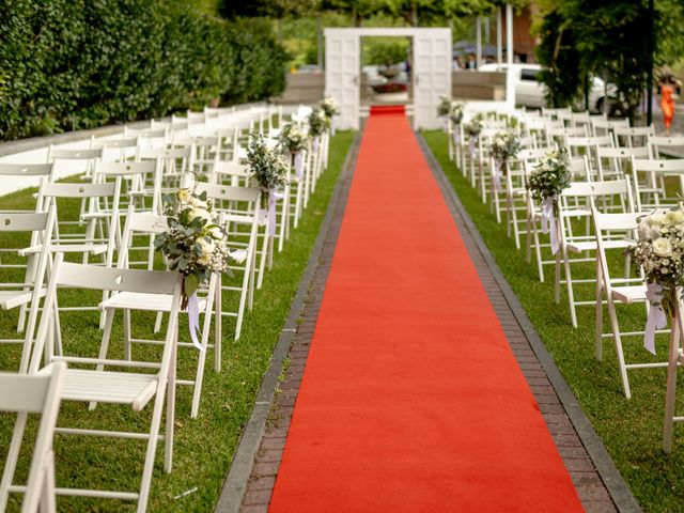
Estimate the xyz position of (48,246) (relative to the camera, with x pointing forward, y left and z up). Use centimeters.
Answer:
(618, 178, 6)

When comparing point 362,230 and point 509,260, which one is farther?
point 362,230

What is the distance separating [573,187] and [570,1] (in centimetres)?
1373

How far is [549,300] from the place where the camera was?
29.0 ft

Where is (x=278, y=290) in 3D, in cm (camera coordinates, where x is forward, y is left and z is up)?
(918, 57, -30)

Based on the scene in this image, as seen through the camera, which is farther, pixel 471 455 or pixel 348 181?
pixel 348 181

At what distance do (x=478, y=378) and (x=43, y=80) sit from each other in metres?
10.5

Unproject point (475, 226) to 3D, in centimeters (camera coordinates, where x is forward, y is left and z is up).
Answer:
(1274, -166, 38)

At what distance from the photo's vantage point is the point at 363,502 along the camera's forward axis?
474 centimetres

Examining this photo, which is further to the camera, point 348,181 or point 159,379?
point 348,181

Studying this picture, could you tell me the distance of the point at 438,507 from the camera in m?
4.68

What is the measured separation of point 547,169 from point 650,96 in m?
9.30

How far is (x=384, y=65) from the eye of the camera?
208 feet

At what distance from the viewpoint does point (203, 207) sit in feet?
17.4

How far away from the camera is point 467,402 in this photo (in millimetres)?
6203

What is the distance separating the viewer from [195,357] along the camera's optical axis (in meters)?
7.04

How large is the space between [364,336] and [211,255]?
2.88m

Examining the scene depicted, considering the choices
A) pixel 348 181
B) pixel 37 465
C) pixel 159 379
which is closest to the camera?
pixel 37 465

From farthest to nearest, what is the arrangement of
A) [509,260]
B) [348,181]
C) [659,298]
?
[348,181]
[509,260]
[659,298]

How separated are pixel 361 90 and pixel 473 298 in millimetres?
33996

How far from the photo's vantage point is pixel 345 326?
8.03 m

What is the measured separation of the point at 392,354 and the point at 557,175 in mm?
2381

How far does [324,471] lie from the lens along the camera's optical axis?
5.12 meters
